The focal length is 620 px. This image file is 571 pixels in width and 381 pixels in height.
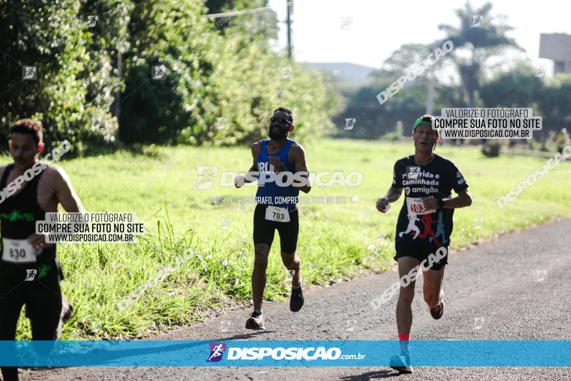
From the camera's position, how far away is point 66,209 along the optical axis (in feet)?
14.1

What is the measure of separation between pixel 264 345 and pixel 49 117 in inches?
365

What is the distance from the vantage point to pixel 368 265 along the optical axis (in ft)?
30.6

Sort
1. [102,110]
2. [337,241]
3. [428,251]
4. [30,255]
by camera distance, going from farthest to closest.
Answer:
[102,110] → [337,241] → [428,251] → [30,255]

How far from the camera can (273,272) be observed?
7918 millimetres

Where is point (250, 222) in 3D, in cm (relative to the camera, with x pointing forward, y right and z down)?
(1028, -59, 54)

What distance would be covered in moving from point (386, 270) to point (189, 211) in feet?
11.9

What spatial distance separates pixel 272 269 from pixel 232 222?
229 centimetres

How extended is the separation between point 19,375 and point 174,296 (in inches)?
81.5

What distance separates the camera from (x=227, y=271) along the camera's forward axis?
7523 mm

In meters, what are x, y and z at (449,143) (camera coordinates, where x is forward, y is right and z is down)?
(45.72, 12.09, -3.45)

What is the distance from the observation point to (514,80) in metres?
54.8

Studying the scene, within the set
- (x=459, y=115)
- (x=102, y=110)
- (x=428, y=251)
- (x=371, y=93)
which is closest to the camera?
(x=428, y=251)

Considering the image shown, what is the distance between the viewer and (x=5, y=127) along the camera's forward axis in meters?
12.5

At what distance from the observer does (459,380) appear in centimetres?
493

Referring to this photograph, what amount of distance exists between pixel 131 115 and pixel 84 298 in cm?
1209

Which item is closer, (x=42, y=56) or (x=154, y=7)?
(x=42, y=56)

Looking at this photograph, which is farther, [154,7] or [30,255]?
[154,7]

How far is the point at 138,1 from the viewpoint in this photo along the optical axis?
1677 centimetres

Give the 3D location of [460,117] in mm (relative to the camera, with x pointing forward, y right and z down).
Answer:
(12180, 3438, -1442)

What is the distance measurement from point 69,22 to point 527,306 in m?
10.3

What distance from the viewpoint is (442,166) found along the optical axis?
5328 millimetres

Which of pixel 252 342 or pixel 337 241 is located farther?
pixel 337 241
